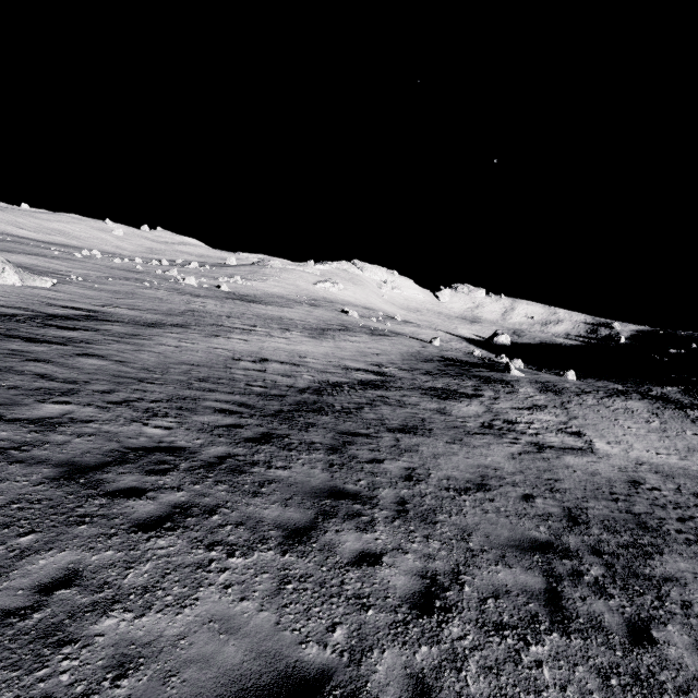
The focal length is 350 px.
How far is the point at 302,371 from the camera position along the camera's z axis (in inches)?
753

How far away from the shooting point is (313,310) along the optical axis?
6281 centimetres

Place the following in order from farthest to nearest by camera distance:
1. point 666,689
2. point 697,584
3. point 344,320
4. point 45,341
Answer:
point 344,320 > point 45,341 > point 697,584 > point 666,689

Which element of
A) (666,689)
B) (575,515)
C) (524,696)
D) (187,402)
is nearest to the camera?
(524,696)

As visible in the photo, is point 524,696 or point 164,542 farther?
point 164,542

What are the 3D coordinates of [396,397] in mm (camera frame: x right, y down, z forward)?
(2464, 2521, 18125)

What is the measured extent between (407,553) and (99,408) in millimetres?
8409

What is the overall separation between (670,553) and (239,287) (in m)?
72.6

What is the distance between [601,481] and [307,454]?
10462 millimetres

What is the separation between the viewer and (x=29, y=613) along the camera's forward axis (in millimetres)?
3543

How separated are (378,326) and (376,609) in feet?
190

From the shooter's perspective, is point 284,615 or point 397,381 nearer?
point 284,615

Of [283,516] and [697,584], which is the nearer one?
[283,516]

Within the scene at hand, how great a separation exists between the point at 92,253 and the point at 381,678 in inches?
3635

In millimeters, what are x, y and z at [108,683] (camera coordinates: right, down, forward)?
(-2130, 2961, 3092)

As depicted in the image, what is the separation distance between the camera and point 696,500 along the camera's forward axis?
40.2 ft

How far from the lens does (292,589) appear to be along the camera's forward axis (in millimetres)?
4594

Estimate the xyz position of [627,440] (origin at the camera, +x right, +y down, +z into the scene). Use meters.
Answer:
(14.68, 4.80, 18.39)

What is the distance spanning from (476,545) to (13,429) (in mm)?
9528

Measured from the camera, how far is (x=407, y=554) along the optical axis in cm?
586

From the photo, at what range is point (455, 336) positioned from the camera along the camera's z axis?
75.9 m

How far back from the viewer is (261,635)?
12.7 ft

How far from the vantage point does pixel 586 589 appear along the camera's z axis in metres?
5.96
